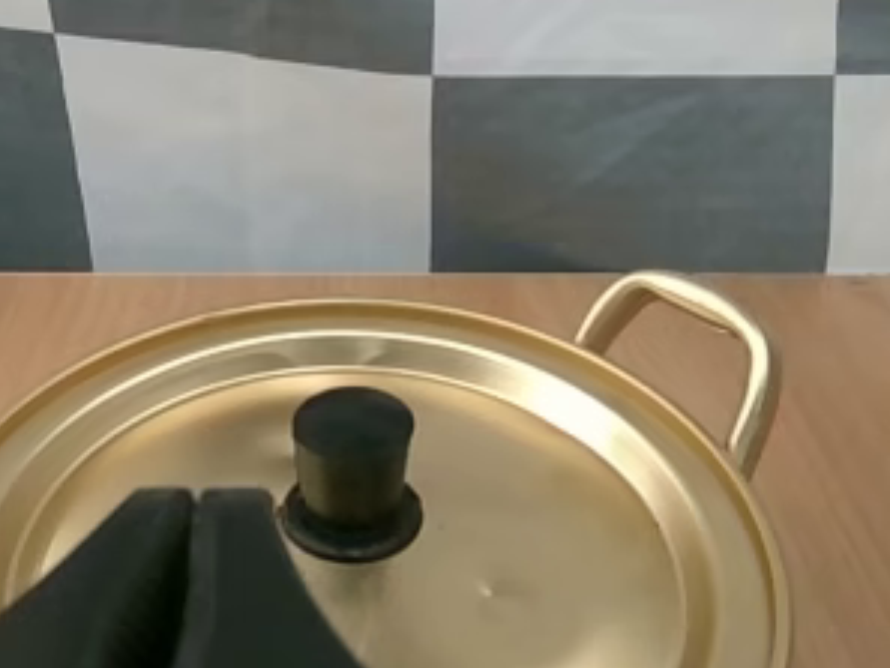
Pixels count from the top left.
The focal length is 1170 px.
> Checking: how far is the lid knob from my camera right now? (in meters) Tell me briefly.
The lid knob has a depth from the camera of 0.221 m.
> What does the lid knob measure across? (in meters) Tell me briefly.
Measured across, the lid knob comes to 0.020 m.
> What length does the lid knob have? (in meters) Tell me briefly.
In the real world, the longest dimension of the lid knob is about 0.033 m.
